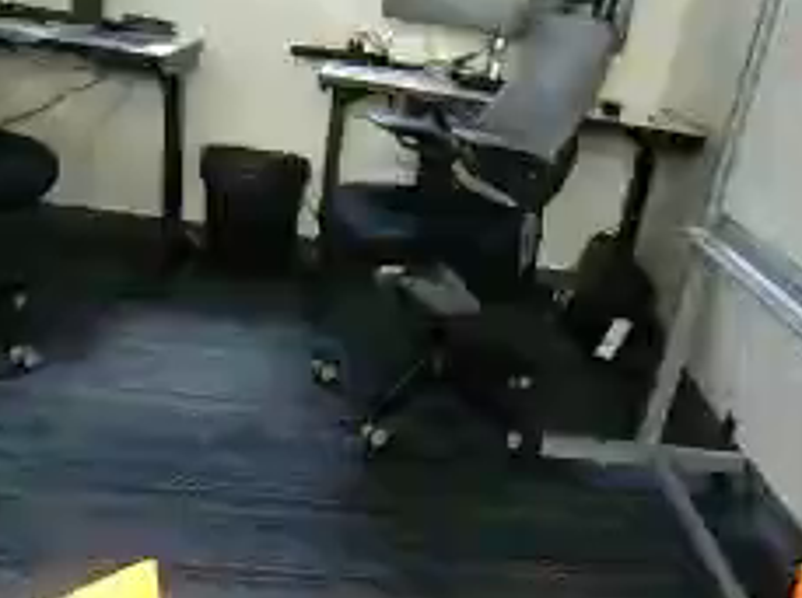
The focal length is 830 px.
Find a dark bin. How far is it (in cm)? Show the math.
Pixel: (257, 187)
Endpoints: (209, 205), (296, 216)
Span in pixels = √((296 − 209)² + (216 − 205)²) = 88 px
Actual span ≈ 30.0 cm
Depth = focal length × actual span / span in pixels = 830 × 30.0 / 88 = 283.0 cm
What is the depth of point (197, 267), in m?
2.977
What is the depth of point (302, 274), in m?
3.072
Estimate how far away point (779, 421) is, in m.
2.063
